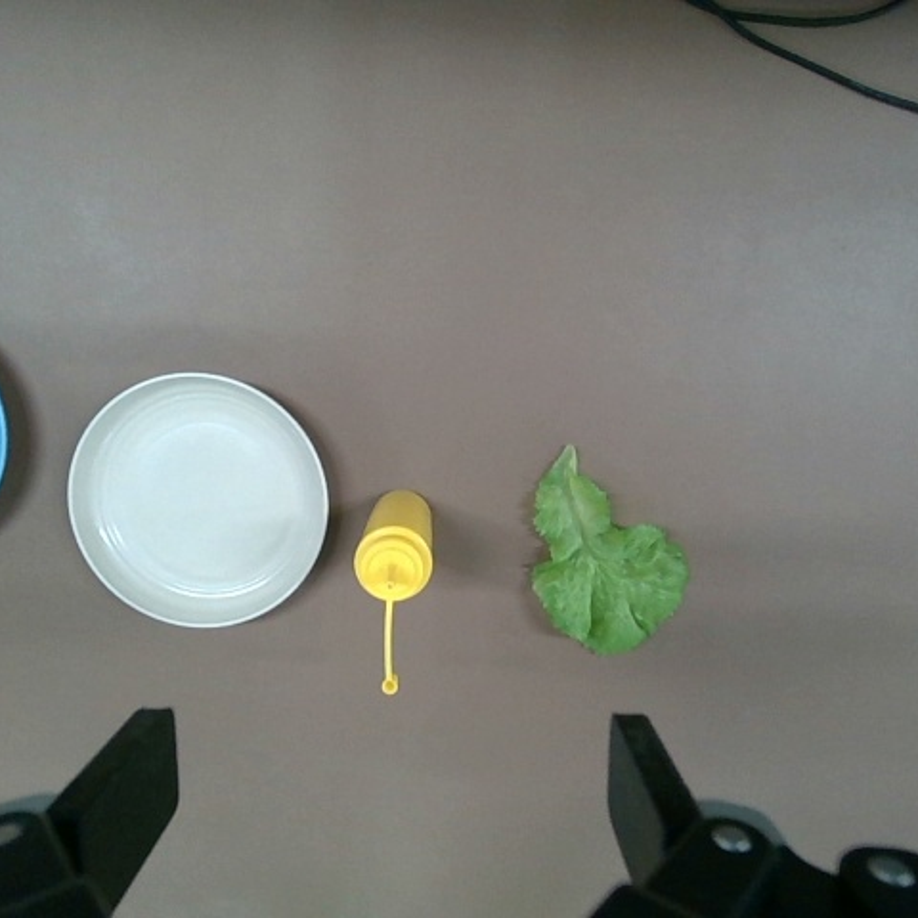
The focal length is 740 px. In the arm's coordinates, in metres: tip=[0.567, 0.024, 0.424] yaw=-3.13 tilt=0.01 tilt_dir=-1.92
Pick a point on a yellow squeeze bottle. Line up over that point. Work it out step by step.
Yellow squeeze bottle: pixel (394, 546)
Going straight down, the gripper lands at: (428, 478)
Gap right in the image ≈ -0.018 m
Gap up in the image ≈ -0.022 m
Image right, in the arm's axes = (cos(yaw), sin(yaw)) = (cos(-3.13), sin(-3.13)) = (-1.000, -0.012)
Image up, in the arm's axes = (-sin(yaw), cos(yaw)) = (0.012, -1.000)
Move = gap right · image right + gap up · image up = -0.018 · (-1.000, -0.012) + (-0.022) · (0.012, -1.000) = (0.018, 0.022) m
Target = tip + move = (0.567, 0.024) + (0.018, 0.022) = (0.585, 0.046) m
Distance to move = √(0.018² + 0.022²) = 0.028 m
Lined up to begin with (within 0.02 m)? 0.028 ≥ 0.02, so no
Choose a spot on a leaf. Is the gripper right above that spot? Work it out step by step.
Leaf: pixel (611, 582)
Going straight down, the gripper lands at: (428, 478)
Gap right in the image ≈ 0.144 m
Gap up in the image ≈ -0.085 m
Image right, in the arm's axes = (cos(yaw), sin(yaw)) = (cos(-3.13), sin(-3.13)) = (-1.000, -0.012)
Image up, in the arm's axes = (-sin(yaw), cos(yaw)) = (0.012, -1.000)
Move = gap right · image right + gap up · image up = 0.144 · (-1.000, -0.012) + (-0.085) · (0.012, -1.000) = (-0.145, 0.083) m
Target = tip + move = (0.567, 0.024) + (-0.145, 0.083) = (0.422, 0.107) m
Distance to move = √((-0.145)² + 0.083²) = 0.167 m
Lined up (within 0.02 m)? 0.167 ≥ 0.02, so no
